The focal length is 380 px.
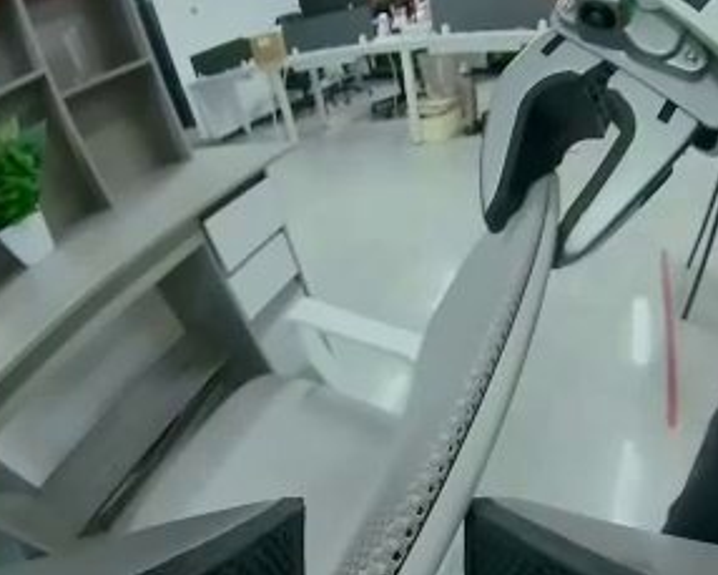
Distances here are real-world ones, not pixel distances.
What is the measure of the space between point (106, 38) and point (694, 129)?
1.14 metres

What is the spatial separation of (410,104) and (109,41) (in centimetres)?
218.1

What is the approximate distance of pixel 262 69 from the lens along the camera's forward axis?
9.688 ft

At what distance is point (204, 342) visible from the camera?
3.369ft

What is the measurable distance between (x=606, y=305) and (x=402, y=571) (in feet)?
4.58

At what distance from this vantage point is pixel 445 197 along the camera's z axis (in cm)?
205.0

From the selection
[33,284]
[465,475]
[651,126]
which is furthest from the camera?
[33,284]

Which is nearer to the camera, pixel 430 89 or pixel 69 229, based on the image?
pixel 69 229

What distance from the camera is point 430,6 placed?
2.11 metres

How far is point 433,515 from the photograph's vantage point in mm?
80

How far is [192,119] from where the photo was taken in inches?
146.96

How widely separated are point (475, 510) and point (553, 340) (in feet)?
3.95

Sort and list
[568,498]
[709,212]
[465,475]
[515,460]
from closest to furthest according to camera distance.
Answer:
[465,475]
[568,498]
[515,460]
[709,212]

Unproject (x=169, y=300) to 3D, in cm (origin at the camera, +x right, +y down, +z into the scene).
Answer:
(-53.8, 3.0, 102.2)

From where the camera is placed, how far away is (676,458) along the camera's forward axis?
2.386ft

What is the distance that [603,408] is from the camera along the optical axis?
89.7 centimetres

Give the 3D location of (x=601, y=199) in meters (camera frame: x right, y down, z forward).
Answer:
(0.114, -0.043, 0.160)

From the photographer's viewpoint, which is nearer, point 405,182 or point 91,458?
point 91,458

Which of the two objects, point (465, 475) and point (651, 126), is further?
point (651, 126)

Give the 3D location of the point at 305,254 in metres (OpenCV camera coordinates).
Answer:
(-0.265, -0.162, 1.861)

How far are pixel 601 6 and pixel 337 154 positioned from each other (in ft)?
9.60

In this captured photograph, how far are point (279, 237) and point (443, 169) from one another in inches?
67.58

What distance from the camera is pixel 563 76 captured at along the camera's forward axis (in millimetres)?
178
